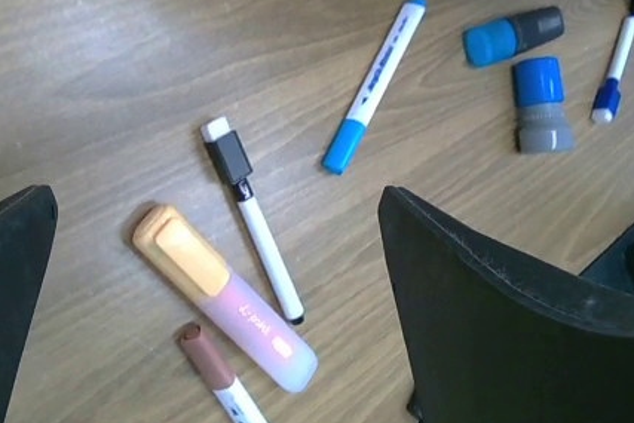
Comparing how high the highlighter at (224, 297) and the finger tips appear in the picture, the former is lower.
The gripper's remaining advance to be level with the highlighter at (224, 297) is 2.6 cm.
